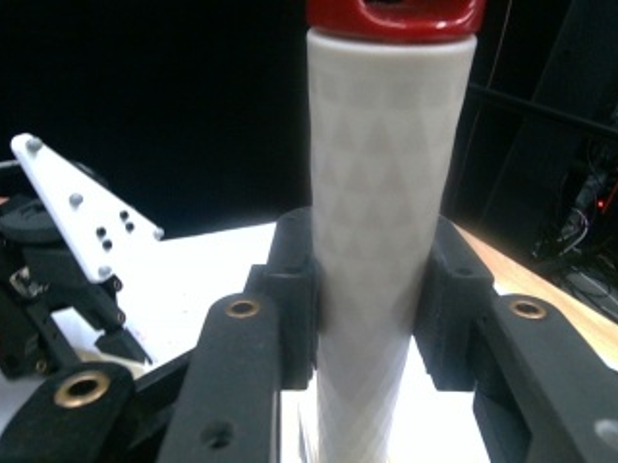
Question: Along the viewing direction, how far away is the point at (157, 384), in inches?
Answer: The point at (157, 384) sits about 2.7 inches away.

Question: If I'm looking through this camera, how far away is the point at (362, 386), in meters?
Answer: The depth is 0.094 meters.

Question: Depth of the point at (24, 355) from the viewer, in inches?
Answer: That's 8.6 inches.

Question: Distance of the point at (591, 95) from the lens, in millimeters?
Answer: It's 1243 millimeters away.

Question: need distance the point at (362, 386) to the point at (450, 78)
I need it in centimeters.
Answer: About 6.7 centimeters apart.

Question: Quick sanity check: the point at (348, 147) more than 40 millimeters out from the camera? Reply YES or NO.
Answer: YES

